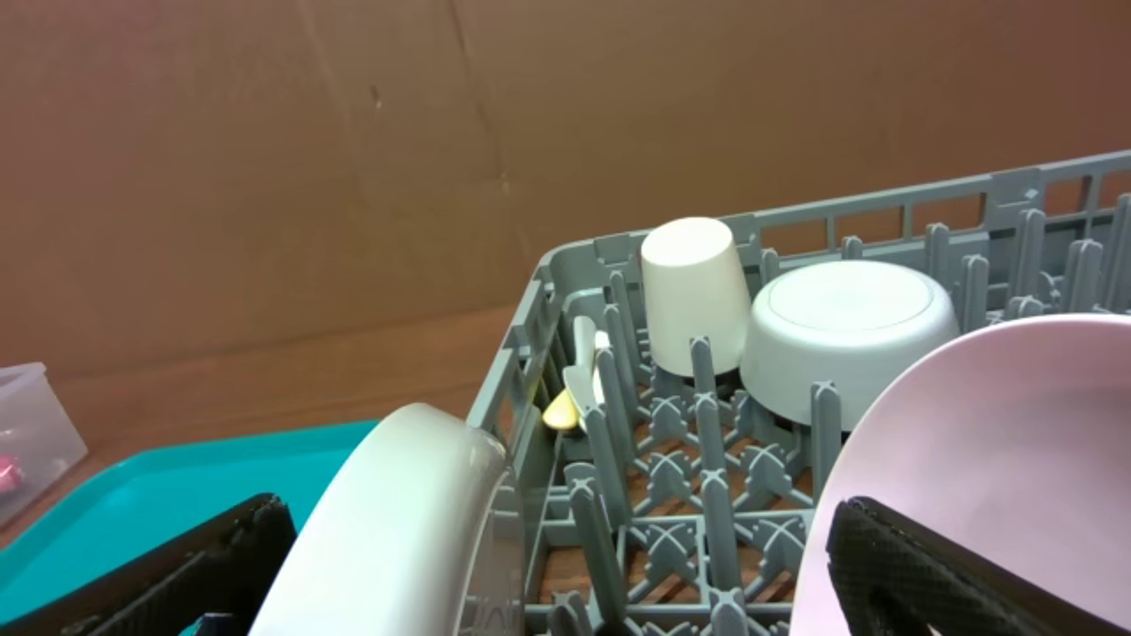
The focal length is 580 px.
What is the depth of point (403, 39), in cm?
54.4
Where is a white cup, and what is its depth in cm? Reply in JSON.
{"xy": [697, 292], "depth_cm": 33.9}
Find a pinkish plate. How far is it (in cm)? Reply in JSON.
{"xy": [986, 449], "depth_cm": 14.3}
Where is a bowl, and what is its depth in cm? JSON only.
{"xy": [850, 317], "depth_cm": 28.7}
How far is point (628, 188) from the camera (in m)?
0.586
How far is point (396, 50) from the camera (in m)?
0.550
